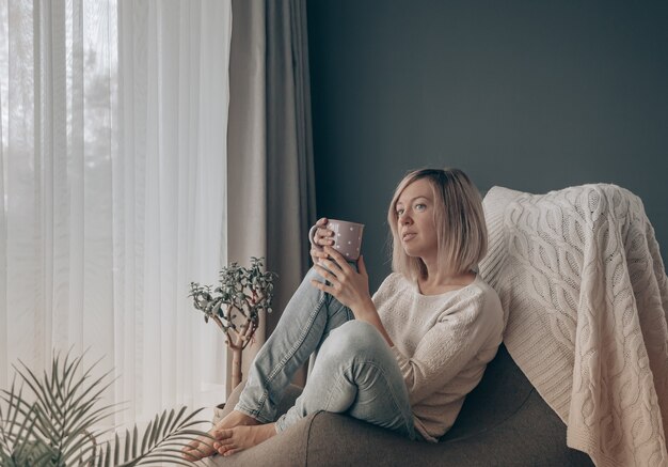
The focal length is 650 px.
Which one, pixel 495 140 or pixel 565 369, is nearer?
pixel 565 369

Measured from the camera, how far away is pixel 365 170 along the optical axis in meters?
2.98

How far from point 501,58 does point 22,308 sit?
196 centimetres

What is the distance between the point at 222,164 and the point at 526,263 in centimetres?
139

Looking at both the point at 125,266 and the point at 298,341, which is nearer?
the point at 298,341

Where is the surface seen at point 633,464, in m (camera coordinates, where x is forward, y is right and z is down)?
(1.41, 0.65, 0.50)

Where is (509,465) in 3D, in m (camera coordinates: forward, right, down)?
(1.40, 0.38, 0.50)

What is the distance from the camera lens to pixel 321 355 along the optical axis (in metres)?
1.44

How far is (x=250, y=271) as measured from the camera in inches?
85.9

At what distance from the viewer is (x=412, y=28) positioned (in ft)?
9.30

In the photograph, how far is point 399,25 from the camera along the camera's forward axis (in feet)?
9.40

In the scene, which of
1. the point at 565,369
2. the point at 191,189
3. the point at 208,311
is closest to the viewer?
the point at 565,369

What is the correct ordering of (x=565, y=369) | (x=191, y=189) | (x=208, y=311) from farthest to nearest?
(x=191, y=189) → (x=208, y=311) → (x=565, y=369)

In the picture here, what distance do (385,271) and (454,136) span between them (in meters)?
0.68

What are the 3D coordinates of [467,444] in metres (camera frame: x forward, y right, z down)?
(1.46, 0.30, 0.47)

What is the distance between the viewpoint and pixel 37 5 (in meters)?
1.83

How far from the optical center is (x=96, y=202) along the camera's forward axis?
2.05 m

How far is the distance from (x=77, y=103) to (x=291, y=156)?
102cm

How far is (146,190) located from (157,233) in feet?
0.51

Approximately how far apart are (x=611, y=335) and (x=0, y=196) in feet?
5.23

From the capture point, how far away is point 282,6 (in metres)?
2.79

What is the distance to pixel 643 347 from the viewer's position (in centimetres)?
144

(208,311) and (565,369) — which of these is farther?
(208,311)
